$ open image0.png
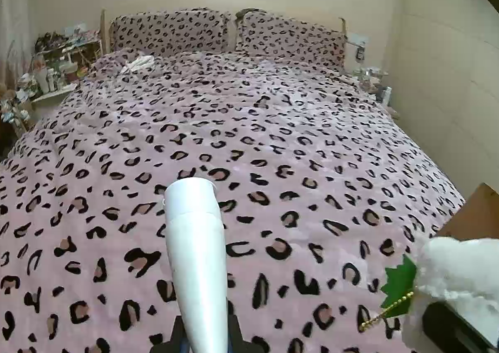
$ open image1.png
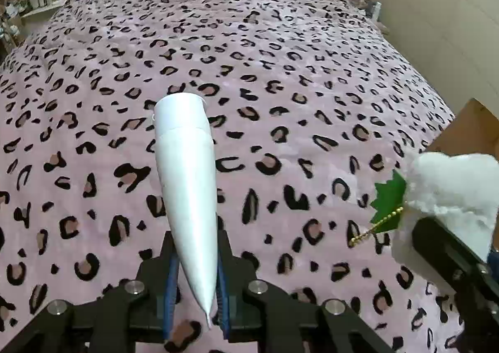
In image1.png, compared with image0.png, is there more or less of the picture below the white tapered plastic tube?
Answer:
more
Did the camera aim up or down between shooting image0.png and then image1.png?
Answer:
down
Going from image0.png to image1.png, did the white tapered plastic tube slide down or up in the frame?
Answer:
up
